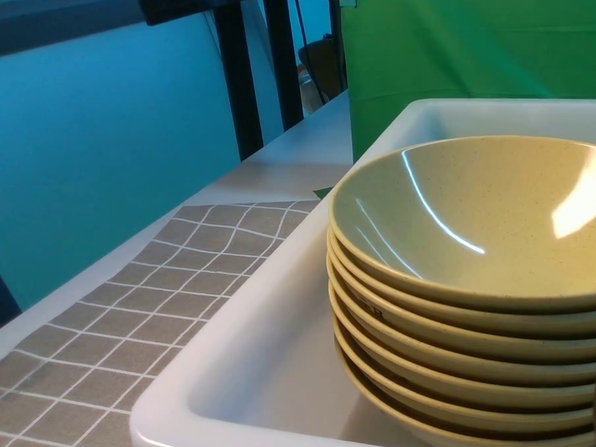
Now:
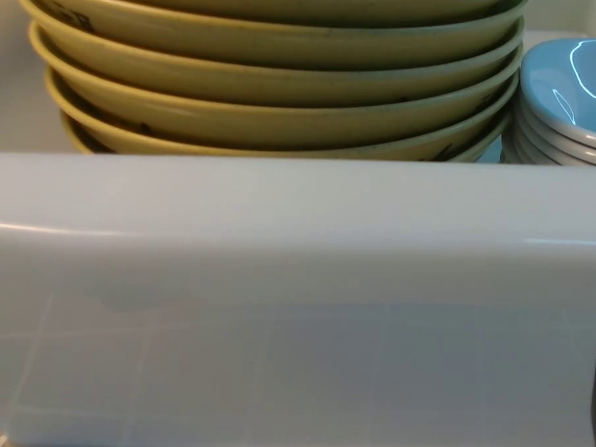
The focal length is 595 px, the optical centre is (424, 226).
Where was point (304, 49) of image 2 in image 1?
[523, 353]
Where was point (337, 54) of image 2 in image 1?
[545, 356]
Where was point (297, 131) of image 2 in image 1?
[512, 403]
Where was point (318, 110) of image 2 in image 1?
[528, 392]
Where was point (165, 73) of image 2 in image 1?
[430, 357]
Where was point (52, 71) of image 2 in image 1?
[343, 324]
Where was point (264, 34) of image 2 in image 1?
[498, 343]
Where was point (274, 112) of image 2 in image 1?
[498, 392]
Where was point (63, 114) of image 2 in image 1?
[345, 352]
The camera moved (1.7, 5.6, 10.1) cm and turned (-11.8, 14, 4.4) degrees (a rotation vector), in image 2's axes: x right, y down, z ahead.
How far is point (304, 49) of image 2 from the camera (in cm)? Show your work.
In image 1: (523, 353)
Lens distortion: small
Without the rotation = (523, 353) rotated by (11.8, -14, -4.4) degrees = (380, 225)
Disparity in y = 225 - 49 = 176 px
Pixels from centre = 225 - 226 = -1 px
Depth = (focal length * move down - pixels from centre * move ahead) / disparity = (595 * 5.6 - (-1) * 10.1) / 176 = (3332 - (-10.1)) / 176 = 3342.1 / 176 = 19.0 cm
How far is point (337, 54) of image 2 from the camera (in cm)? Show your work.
In image 1: (545, 356)
Lens distortion: small
Without the rotation = (545, 356) rotated by (11.8, -14, -4.4) degrees = (401, 226)
Disparity in y = 226 - 54 = 172 px
Pixels from centre = 226 - 226 = 0 px
Depth = (focal length * move down - pixels from centre * move ahead) / disparity = (595 * 5.6 - 0 * 10.1) / 172 = (3332 - 0) / 172 = 3332 / 172 = 19.4 cm
